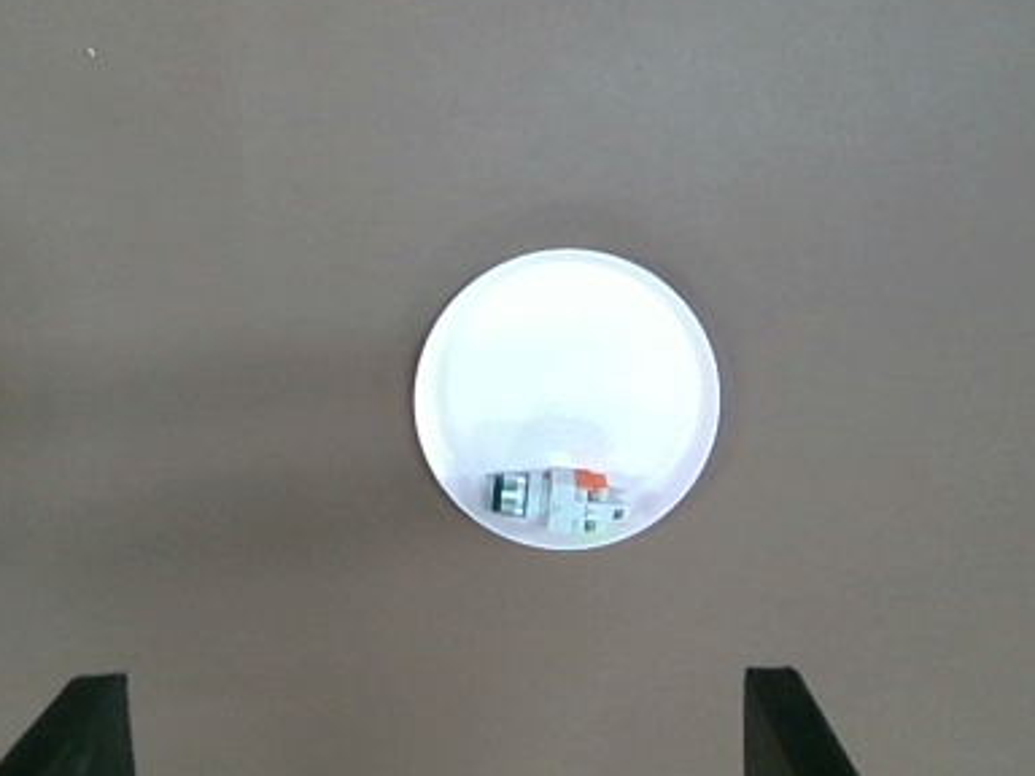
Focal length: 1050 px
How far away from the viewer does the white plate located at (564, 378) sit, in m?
0.644
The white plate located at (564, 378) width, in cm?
18.5
